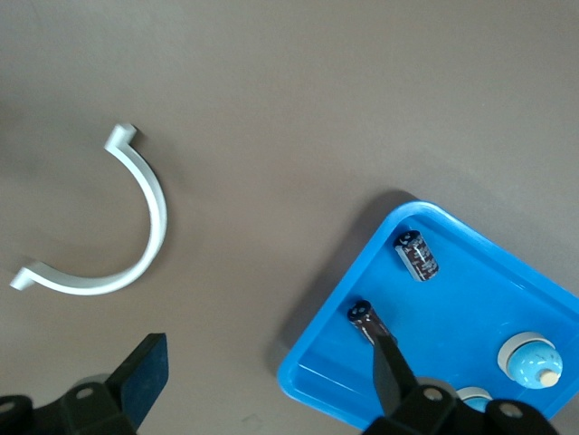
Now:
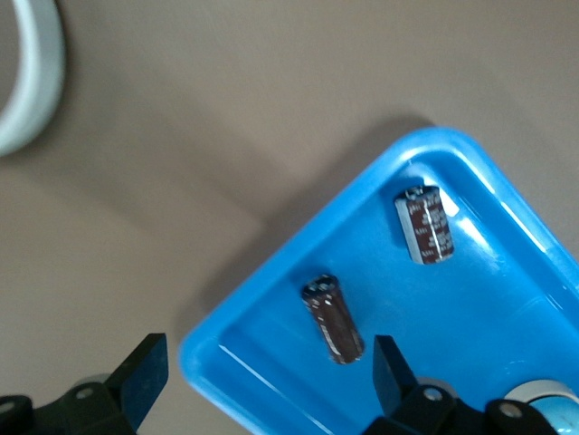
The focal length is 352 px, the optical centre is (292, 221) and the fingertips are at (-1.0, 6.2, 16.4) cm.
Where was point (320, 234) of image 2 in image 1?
[354, 278]
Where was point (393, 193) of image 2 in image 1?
[392, 241]
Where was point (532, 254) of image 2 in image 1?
[489, 259]
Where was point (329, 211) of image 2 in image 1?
[357, 263]
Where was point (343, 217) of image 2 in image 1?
[366, 264]
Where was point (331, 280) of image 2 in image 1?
[365, 304]
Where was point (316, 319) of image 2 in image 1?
[362, 332]
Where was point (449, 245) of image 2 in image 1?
[434, 266]
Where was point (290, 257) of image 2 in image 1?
[339, 299]
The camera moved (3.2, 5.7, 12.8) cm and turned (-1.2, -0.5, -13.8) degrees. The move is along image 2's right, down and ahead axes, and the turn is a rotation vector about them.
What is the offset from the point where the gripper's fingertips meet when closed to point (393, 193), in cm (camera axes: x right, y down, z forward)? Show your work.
In image 1: (392, 241)
Lens distortion: small
Corrected for the turn = (392, 241) rotated by (1.2, 0.5, 13.8) degrees = (388, 257)
Shift in y = 257 - 193 = 64 px
Pixels from centre = 257 - 221 = 36 px
Depth = (focal length * move down - pixels from centre * move ahead) / shift = (352 * 5.7 - 36 * 12.8) / 64 = (2006.4 - 460.8) / 64 = 1545.6 / 64 = 24.1 cm
Right of the camera = (x - centre x) * depth / focal length = (393 - 292) * 24.1 / 352 = 6.9 cm
Down from the camera = (y - centre y) * depth / focal length = (193 - 221) * 24.1 / 352 = -1.9 cm
From the fingertips = (right, down, depth) - fingertips = (6.9, -1.9, 24.1) - (-1.0, 6.2, 16.4) = (7.9, -8.1, 7.7) cm
If I closed now, would that point be between the fingertips? no
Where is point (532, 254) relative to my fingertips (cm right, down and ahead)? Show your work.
In image 1: (489, 259)
Lens distortion: small
Corrected for the turn = (489, 259) rotated by (1.2, 0.5, 13.8) degrees = (478, 298)
Shift in x = 478 - 532 = -54 px
Pixels from centre = 478 - 292 = 186 px
Depth = (focal length * move right - pixels from centre * move ahead) / shift = (352 * 3.2 - 186 * 12.8) / (-54) = (1126.4 - 2380.8) / (-54) = -1254.4 / (-54) = 23.2 cm
Right of the camera ≈ 16.1 cm
Down from the camera ≈ 2.2 cm
From the fingertips = (right, down, depth) - fingertips = (16.1, 2.2, 23.2) - (-1.0, 6.2, 16.4) = (17.1, -4.0, 6.8) cm
If I closed now, would that point be between the fingertips? no
